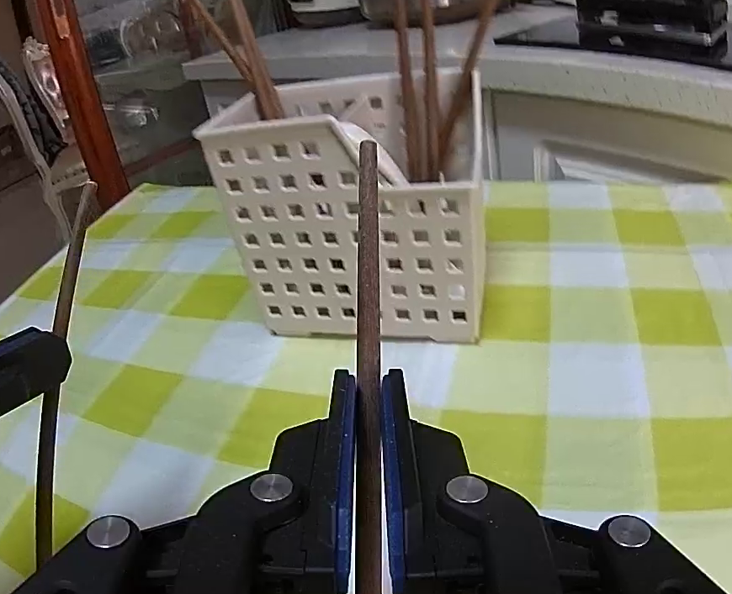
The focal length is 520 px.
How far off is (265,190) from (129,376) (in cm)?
17.0

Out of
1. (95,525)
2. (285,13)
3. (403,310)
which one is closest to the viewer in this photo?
(95,525)

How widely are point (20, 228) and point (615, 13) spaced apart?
342.5cm

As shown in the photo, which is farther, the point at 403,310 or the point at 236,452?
the point at 403,310

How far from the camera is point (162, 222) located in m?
0.541

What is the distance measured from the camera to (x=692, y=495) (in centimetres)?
19.6

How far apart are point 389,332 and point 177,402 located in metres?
0.141

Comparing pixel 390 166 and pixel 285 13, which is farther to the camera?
pixel 285 13

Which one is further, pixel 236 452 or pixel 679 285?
pixel 679 285

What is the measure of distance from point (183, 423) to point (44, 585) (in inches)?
9.89

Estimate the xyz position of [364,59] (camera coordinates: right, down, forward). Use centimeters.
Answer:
(-0.2, -33.7, 68.4)

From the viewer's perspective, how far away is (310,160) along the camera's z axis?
25.6cm

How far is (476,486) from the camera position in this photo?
82 mm

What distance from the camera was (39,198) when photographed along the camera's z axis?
3234 millimetres

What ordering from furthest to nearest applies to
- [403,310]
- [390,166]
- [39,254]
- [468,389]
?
[39,254], [403,310], [468,389], [390,166]

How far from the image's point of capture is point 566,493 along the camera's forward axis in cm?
21.7

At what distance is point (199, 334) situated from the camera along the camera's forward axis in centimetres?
36.2

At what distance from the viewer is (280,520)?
0.246 ft

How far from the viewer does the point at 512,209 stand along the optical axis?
1.427 ft

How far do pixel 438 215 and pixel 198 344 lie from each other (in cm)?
19.6

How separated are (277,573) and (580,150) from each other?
0.595 m

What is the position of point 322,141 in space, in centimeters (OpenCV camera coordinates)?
(-2.1, -7.6, 24.8)

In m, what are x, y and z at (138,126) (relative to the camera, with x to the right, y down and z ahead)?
(-0.578, -0.425, 1.177)
